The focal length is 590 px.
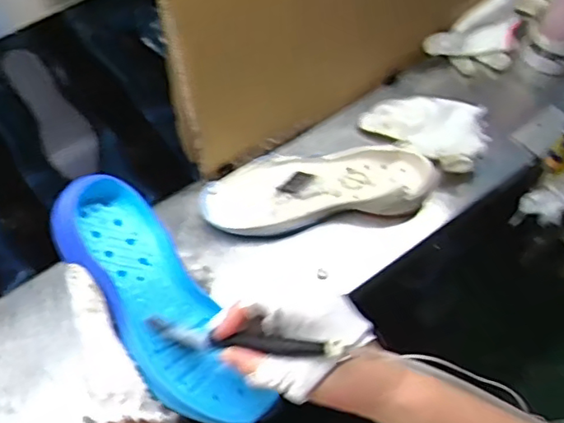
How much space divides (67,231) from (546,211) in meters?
0.69

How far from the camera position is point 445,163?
2.587 ft

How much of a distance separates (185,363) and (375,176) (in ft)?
1.33

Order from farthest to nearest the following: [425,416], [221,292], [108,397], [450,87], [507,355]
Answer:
[507,355] > [450,87] > [221,292] > [108,397] > [425,416]

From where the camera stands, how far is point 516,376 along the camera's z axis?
1.42 metres

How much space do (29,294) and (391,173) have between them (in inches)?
18.79

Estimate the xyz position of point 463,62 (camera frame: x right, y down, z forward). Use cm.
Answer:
(28.3, -23.3, 93.9)

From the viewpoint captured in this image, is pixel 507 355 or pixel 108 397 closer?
pixel 108 397

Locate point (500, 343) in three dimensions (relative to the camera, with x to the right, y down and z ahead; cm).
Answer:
(48.1, 29.2, 133.7)

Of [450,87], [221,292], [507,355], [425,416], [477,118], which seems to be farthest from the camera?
[507,355]

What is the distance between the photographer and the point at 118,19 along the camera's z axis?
1.00 m

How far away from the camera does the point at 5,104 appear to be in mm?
862

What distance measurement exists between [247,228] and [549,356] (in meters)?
0.93

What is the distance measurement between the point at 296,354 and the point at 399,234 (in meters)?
0.43

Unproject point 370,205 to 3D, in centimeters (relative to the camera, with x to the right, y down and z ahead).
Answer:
(10.8, -0.8, 73.7)

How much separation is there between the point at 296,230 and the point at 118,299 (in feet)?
1.10

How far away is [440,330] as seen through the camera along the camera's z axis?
1.42m

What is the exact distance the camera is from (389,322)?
1.51m

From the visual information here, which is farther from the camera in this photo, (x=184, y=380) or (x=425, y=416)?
(x=184, y=380)

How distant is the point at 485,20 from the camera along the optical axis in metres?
0.93

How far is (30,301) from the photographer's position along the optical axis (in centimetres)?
69.2

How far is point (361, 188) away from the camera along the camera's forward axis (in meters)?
0.76

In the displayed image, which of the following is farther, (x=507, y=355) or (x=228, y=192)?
(x=507, y=355)
